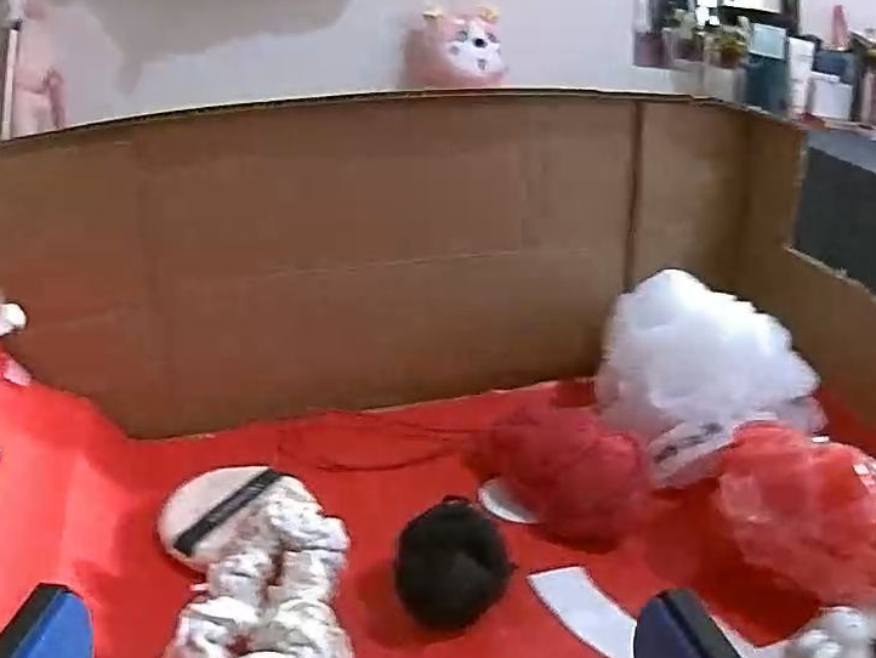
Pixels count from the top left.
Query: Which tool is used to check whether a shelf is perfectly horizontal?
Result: A spirit level
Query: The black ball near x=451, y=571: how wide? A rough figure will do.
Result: 3 centimetres
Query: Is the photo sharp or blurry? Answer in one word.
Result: Blurry
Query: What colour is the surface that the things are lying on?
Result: Red
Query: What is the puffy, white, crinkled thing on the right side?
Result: A crumpled plastic bag
